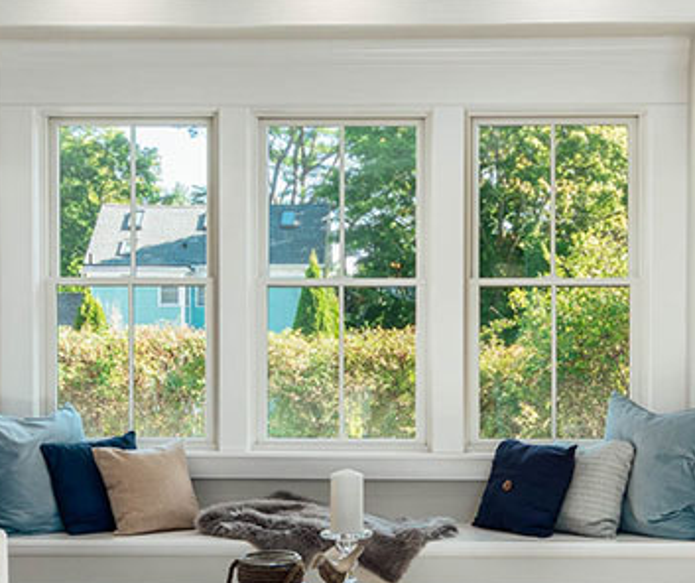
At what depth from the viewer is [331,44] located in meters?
5.42

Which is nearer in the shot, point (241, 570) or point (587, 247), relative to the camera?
point (241, 570)

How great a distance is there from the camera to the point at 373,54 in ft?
17.8

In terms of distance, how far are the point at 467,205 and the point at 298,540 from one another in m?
1.73

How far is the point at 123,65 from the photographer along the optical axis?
5.40m

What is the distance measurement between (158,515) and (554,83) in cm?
246

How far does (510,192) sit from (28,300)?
7.02 feet

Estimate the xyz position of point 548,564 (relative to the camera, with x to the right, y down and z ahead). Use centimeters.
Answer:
(78, 106, 488)

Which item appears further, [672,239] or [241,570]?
[672,239]

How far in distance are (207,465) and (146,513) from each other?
45 cm

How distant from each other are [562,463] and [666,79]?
1693mm

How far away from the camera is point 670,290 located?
5380 mm

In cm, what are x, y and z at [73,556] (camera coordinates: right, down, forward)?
(-107, 103, 479)

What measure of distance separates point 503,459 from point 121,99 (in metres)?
2.22

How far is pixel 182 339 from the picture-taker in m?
5.46

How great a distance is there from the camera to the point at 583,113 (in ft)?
18.1

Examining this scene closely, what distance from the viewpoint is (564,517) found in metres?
5.01

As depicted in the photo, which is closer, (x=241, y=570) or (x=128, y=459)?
(x=241, y=570)

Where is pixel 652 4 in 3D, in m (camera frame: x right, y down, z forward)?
(1.20, -1.12, 5.16)

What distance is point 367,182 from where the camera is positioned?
18.2 ft

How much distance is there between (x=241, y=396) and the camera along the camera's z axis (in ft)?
17.5
